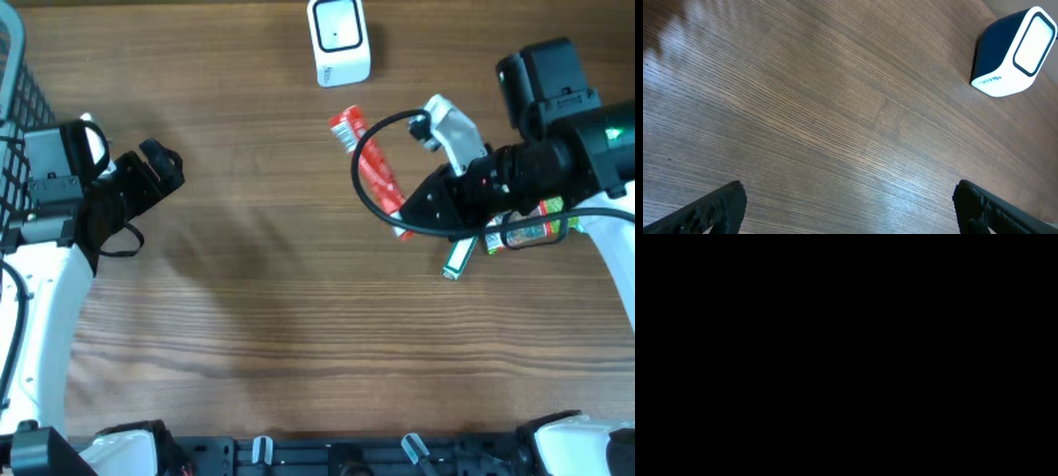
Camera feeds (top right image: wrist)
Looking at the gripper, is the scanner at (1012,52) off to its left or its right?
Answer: right
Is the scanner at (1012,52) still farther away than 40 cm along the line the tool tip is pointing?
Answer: no
